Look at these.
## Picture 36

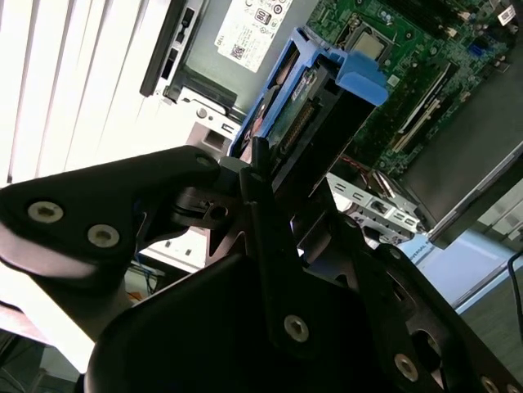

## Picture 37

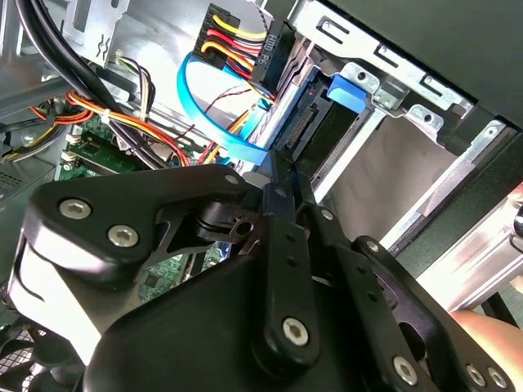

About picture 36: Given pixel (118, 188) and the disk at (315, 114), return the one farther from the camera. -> the disk at (315, 114)
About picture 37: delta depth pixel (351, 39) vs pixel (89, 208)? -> about 4.5 centimetres
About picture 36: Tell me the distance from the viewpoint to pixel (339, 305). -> about 8.4 centimetres
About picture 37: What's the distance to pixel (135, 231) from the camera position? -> about 7.4 centimetres
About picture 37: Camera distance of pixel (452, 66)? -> about 11.7 centimetres
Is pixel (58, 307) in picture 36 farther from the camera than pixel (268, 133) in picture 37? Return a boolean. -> false
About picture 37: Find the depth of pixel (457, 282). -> about 39.6 centimetres
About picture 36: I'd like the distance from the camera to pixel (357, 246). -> about 11.2 centimetres
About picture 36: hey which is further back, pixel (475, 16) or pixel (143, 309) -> pixel (475, 16)
